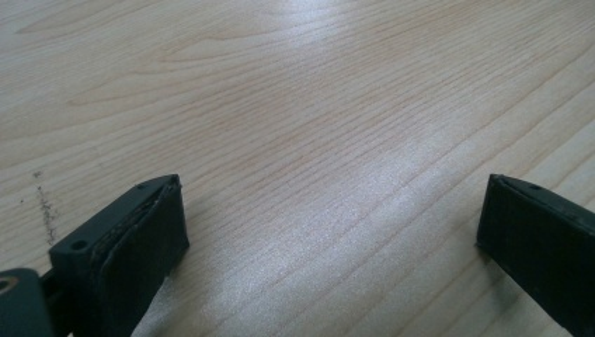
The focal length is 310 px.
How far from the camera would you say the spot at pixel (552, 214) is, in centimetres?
The camera is 6.4 centimetres from the spot at pixel (552, 214).

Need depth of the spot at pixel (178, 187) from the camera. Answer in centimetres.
Estimated at 8.0 centimetres.

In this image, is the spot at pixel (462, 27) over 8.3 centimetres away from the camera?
Yes.

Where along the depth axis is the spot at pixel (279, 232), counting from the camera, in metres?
About 0.098 metres from the camera.

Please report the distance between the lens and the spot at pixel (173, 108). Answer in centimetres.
Its depth is about 12.0 centimetres.

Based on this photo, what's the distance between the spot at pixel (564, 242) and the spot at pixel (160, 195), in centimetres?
Just about 8.9 centimetres.

